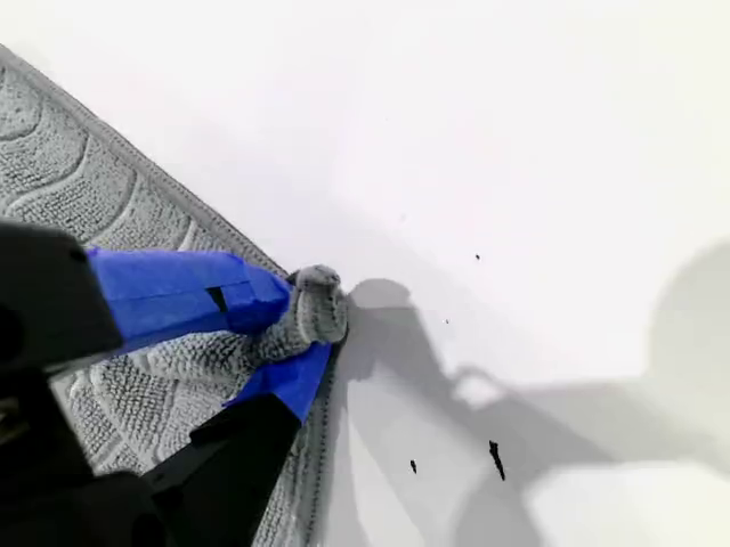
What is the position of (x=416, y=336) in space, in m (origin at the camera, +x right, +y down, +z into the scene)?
(0.013, 0.017, 0.137)

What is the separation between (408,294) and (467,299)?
0.052ft

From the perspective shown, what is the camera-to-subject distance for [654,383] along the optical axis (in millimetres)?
112

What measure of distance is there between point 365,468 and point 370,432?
1.0 cm

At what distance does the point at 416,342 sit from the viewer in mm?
137

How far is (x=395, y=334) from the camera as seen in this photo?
5.51 inches

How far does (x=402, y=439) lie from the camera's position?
0.453 ft

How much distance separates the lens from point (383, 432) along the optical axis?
140 millimetres

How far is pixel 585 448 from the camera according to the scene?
0.118 metres

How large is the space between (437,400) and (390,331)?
22mm

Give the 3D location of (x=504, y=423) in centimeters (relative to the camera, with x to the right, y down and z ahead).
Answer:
(3.3, 3.7, 12.7)

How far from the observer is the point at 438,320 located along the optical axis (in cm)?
13.5

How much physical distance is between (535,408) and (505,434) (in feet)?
0.033

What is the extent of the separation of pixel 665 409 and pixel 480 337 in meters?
0.042

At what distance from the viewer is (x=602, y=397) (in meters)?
0.117

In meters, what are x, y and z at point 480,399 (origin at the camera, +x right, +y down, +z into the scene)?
(0.028, 0.032, 0.129)

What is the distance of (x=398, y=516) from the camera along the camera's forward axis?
0.137 metres
